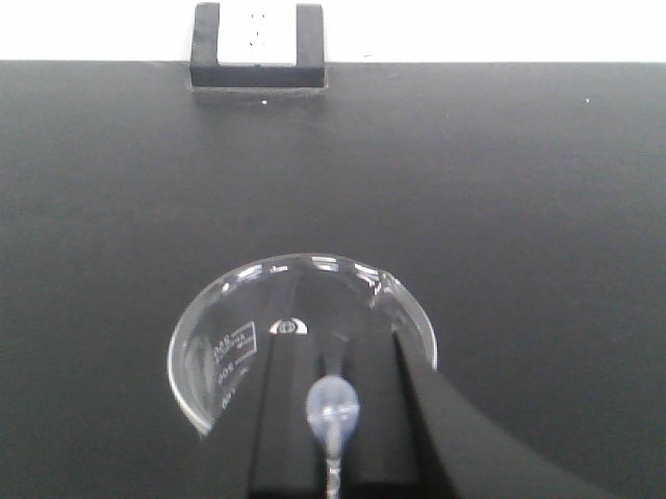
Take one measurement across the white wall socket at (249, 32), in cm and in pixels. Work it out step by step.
True size ≈ 8.4 cm
Opposite edges: (219, 32), (296, 32)
Size in pixels = 296 - 219 = 77 px
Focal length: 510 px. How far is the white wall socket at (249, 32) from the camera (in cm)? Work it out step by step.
Depth = focal length × true size / size in pixels = 510 × 8.4 / 77 = 55.6 cm
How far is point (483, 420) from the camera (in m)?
0.085
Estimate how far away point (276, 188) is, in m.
0.399
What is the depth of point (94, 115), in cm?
50.4
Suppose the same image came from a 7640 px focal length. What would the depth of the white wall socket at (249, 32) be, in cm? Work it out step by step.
Depth = focal length × true size / size in pixels = 7640 × 8.4 / 77 = 833.5 cm
